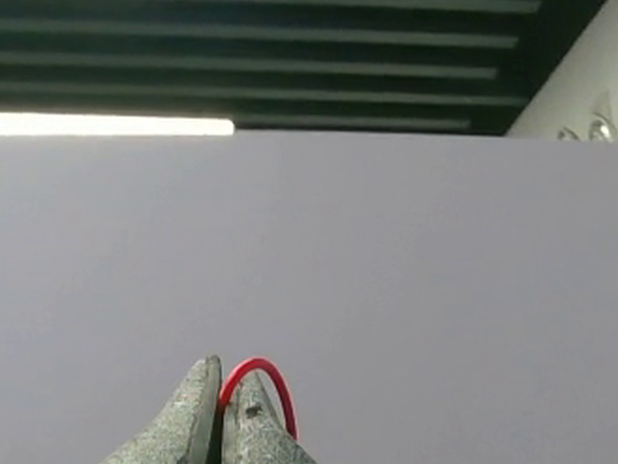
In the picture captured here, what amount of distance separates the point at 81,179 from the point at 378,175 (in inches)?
12.14

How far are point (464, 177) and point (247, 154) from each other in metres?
0.231

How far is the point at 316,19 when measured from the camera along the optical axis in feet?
6.584

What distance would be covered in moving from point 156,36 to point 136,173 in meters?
1.383

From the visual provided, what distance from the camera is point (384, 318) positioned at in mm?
744

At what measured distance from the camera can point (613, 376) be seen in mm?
753

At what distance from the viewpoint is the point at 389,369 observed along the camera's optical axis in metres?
0.731

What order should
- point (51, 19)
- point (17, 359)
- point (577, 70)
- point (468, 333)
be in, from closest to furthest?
point (17, 359)
point (468, 333)
point (51, 19)
point (577, 70)

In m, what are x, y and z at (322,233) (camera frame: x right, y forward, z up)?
(0.013, 0.762, -0.003)

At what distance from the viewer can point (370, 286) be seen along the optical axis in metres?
0.752

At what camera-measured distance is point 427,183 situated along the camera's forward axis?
78.9cm

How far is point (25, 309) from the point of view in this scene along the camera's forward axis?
71.1cm

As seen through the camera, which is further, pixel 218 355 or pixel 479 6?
pixel 479 6

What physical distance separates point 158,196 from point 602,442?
51.0 centimetres

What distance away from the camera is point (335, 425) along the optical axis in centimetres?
71.0

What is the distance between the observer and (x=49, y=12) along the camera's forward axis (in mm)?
1912

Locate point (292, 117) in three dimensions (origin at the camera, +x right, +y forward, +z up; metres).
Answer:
(-0.057, 2.390, 0.362)

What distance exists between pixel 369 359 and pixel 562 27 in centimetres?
165.5

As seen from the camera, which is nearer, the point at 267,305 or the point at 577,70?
the point at 267,305

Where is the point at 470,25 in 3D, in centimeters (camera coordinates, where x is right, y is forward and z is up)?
(43.5, 207.5, 55.6)

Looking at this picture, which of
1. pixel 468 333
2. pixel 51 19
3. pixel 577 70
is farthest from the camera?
pixel 577 70

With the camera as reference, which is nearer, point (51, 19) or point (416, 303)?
point (416, 303)

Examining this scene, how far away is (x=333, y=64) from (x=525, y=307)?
148.0cm
